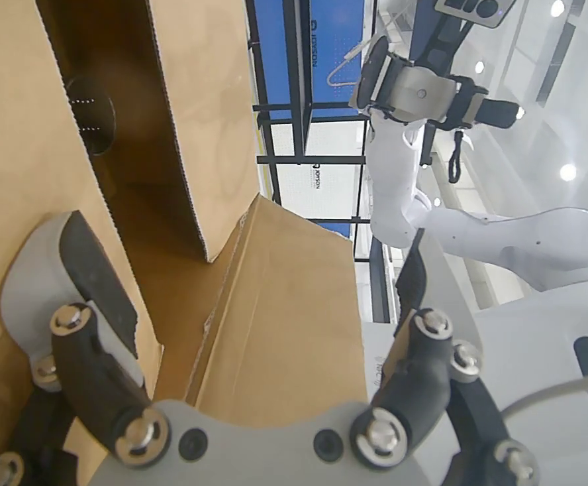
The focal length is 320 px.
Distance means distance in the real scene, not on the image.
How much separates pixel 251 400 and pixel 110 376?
0.454 feet

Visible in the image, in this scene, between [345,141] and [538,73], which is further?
[538,73]

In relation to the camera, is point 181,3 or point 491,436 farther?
point 181,3

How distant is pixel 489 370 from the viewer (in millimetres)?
386

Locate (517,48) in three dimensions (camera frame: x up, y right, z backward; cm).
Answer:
(281.7, 326.4, -448.9)

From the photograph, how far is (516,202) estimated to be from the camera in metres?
4.53

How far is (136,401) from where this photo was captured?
6.4 cm

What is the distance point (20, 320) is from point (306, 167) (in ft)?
11.99

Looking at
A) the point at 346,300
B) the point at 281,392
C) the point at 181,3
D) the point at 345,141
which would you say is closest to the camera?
the point at 181,3

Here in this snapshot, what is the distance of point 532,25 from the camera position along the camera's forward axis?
13.586 ft

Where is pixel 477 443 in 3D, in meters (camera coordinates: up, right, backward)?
(-0.043, 0.039, -0.071)

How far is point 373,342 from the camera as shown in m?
0.47

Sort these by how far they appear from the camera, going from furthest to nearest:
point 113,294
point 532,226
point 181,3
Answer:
point 532,226, point 181,3, point 113,294

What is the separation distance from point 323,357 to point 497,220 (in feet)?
1.64

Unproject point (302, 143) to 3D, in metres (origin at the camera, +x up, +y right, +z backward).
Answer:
(0.277, 0.023, -0.874)

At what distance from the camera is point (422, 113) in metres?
0.31

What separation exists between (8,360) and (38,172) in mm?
51

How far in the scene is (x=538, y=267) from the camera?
535 mm

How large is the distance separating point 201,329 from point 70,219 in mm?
130

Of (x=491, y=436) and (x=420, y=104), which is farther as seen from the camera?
(x=420, y=104)

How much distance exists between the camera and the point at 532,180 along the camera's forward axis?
14.823 feet

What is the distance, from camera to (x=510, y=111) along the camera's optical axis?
0.834 feet
